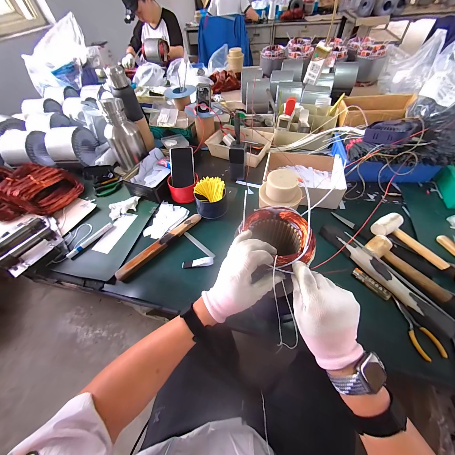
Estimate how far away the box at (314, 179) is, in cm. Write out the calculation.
Opposite edges: (264, 177), (346, 185)
Physical size across the view ≈ 28.1 cm
Size in the image = √((346 - 264)² + (185 - 177)²) = 82 px
Focal length ≈ 200 px
Distance = focal length × physical size / size in the image = 200 × 28.1 / 82 = 68.5 cm
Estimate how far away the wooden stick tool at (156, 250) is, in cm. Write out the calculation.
Opposite edges: (115, 279), (199, 214)
Physical size across the view ≈ 29.7 cm
Size in the image = √((199 - 115)² + (279 - 214)²) = 106 px
Distance = focal length × physical size / size in the image = 200 × 29.7 / 106 = 56.0 cm
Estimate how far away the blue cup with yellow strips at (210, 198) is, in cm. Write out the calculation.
Opposite edges: (210, 177), (210, 219)
Physical size across the view ≈ 13.3 cm
Size in the image = 219 - 177 = 42 px
Distance = focal length × physical size / size in the image = 200 × 13.3 / 42 = 63.3 cm
